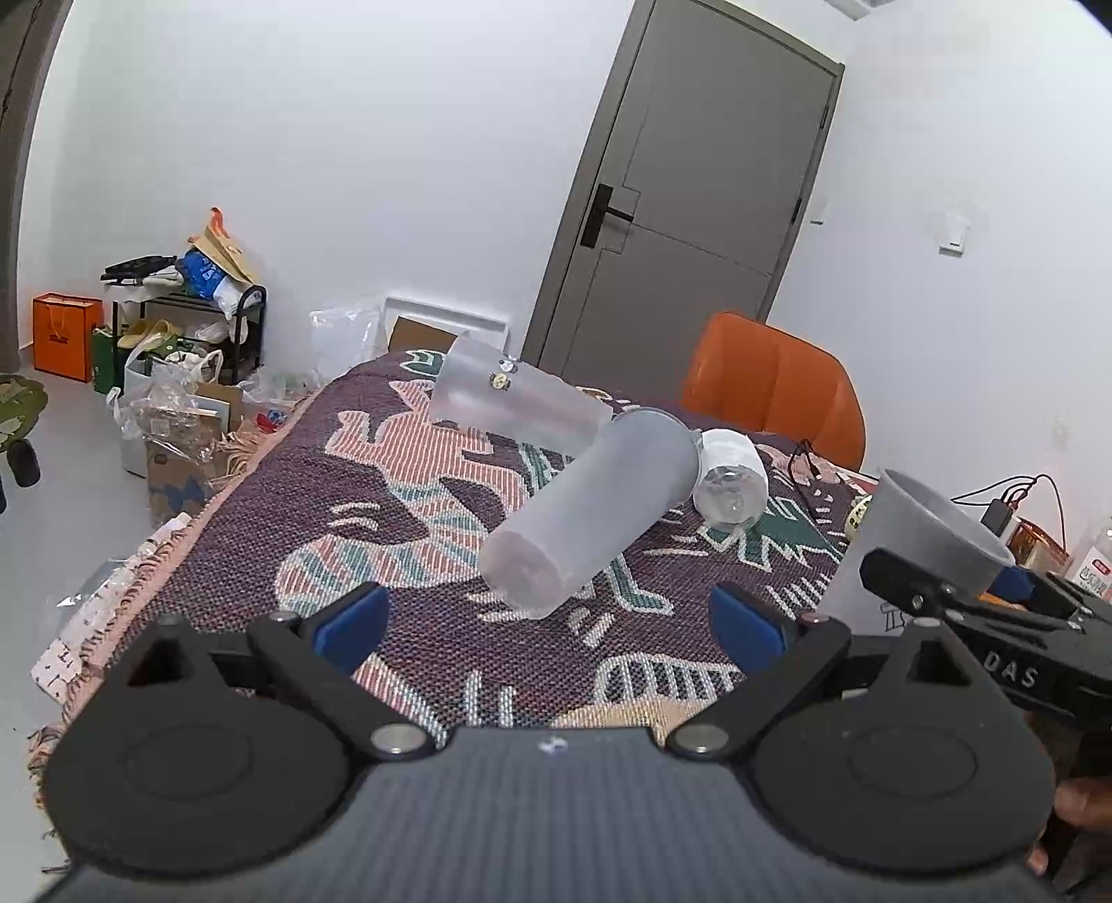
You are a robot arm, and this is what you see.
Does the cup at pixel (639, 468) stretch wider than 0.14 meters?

No.

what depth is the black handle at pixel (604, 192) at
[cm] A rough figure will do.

163

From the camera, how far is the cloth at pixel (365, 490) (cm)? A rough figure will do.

34

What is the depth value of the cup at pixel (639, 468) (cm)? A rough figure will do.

35

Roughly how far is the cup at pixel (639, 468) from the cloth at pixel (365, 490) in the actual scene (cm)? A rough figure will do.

19

